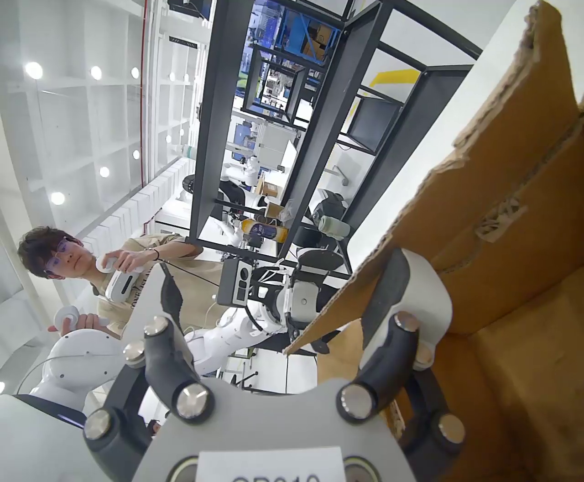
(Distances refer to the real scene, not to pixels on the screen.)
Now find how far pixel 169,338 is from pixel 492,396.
321 mm
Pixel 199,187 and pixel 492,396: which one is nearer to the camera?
Pixel 492,396
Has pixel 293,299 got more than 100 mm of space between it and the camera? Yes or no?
Yes
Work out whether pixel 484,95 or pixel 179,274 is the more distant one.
Pixel 179,274
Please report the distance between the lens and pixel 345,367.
249 mm
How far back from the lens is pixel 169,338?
73 mm
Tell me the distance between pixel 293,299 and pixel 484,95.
465 mm
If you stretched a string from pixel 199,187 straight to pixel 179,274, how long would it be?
424 mm
